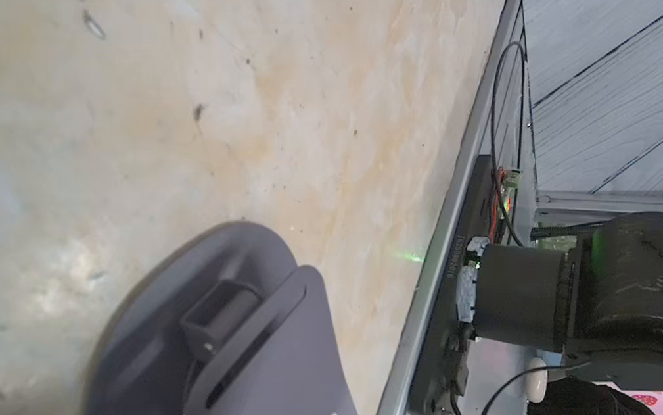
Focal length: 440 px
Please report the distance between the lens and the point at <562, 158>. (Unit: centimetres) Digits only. 59.3
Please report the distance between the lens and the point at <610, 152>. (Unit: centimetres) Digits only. 56.2
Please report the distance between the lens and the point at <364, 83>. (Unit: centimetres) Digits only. 19.0
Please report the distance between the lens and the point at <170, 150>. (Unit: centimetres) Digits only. 10.4
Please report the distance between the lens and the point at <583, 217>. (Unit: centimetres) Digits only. 60.8
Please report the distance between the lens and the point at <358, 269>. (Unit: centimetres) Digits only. 19.6
